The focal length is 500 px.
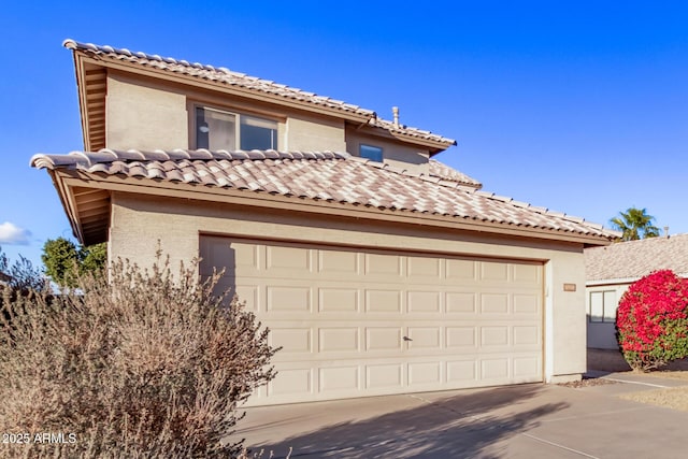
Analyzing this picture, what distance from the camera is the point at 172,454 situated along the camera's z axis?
10.5ft

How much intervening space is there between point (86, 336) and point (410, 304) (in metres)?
6.65

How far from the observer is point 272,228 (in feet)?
27.3

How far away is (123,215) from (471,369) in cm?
711

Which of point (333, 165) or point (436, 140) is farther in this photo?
point (436, 140)

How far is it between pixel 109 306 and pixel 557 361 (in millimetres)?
9748

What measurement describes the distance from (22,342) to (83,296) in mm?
653

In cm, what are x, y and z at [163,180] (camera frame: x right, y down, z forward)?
(-262, -72, 730)

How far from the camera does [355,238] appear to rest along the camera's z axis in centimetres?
908

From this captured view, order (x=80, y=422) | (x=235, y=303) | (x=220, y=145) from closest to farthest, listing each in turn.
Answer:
(x=80, y=422), (x=235, y=303), (x=220, y=145)

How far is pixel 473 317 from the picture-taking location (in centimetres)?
1026

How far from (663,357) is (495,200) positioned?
20.5 ft

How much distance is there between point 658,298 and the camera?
13.4m

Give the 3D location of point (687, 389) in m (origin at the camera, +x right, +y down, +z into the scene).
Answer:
(7.21, 3.36, 10.55)

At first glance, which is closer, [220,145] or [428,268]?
[428,268]

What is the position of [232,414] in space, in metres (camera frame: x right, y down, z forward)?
(-0.94, 1.57, 4.25)

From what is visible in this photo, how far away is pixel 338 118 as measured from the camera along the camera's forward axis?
13.5 meters

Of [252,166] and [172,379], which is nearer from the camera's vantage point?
[172,379]

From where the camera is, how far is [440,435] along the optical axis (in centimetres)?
671

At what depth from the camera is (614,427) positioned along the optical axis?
7301 mm

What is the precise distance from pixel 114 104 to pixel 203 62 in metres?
4.03

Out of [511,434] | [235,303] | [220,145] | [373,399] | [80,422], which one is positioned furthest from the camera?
[220,145]

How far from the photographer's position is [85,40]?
11359mm
